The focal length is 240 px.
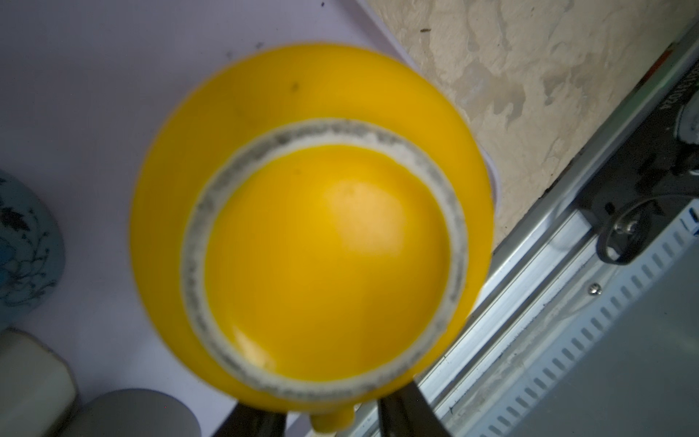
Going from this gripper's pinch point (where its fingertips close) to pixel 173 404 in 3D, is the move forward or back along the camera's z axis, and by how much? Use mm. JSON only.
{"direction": "forward", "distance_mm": 57}

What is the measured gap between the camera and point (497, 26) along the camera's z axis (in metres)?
0.14

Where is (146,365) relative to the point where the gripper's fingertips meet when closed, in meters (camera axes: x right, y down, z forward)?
(-0.115, 0.036, 0.052)

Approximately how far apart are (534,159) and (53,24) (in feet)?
0.85

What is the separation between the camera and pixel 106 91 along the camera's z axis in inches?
4.43

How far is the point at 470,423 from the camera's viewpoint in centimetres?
20.4

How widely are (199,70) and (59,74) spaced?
2.32 inches

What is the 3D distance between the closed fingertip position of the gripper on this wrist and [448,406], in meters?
0.17

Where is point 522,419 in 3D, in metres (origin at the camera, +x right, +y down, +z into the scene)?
(0.160, 0.168, 0.211)

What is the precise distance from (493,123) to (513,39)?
0.140 ft

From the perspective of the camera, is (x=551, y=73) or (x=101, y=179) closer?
(x=101, y=179)

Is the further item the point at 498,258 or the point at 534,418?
the point at 534,418

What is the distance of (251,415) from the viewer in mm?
62

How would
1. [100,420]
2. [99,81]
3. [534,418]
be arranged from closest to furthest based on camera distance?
[99,81], [100,420], [534,418]

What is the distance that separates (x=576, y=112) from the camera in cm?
15.4

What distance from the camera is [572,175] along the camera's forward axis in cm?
16.4

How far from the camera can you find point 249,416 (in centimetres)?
6.1

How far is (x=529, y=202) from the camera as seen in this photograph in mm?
165

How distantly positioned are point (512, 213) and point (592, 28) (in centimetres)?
10.8

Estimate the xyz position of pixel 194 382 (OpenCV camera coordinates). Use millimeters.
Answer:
(-91, 102, 155)

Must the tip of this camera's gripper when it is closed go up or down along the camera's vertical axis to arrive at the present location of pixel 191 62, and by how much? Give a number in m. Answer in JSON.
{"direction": "up", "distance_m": 0.116}

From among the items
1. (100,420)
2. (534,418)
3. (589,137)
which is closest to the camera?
(100,420)

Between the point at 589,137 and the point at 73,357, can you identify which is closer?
the point at 73,357

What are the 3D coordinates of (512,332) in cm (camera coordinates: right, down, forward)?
(13.5, 8.7, 18.9)

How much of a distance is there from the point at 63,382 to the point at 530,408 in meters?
0.34

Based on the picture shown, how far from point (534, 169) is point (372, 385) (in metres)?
0.17

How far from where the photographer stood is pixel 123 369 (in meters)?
0.15
